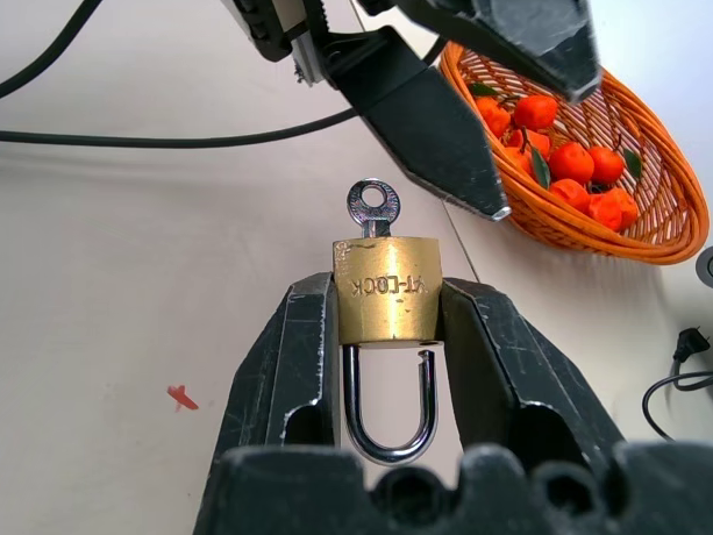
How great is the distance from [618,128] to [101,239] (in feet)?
1.61

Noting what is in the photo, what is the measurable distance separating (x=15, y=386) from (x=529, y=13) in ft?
0.72

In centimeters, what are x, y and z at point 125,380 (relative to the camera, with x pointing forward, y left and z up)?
(20.4, 10.3, -5.0)

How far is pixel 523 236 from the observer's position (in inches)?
15.38

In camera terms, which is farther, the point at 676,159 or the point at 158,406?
the point at 676,159

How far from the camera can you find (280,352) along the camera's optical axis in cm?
7.0

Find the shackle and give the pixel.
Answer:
[389,411]

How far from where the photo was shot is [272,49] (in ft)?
0.40

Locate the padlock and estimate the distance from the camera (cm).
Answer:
(386, 295), 9.3 cm

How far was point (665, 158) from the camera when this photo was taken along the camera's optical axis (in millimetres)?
455

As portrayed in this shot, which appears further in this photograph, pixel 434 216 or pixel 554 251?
pixel 554 251

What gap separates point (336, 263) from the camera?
100mm

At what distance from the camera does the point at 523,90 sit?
0.47 meters

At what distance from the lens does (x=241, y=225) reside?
0.902 ft

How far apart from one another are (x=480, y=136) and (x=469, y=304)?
0.06 metres

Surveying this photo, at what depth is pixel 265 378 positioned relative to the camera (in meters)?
0.07

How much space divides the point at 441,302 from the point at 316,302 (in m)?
0.03

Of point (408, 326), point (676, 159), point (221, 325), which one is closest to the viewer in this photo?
point (408, 326)

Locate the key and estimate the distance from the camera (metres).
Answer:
[371, 208], 0.109 metres

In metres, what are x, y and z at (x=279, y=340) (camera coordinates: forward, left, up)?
(0.073, 0.012, -0.011)
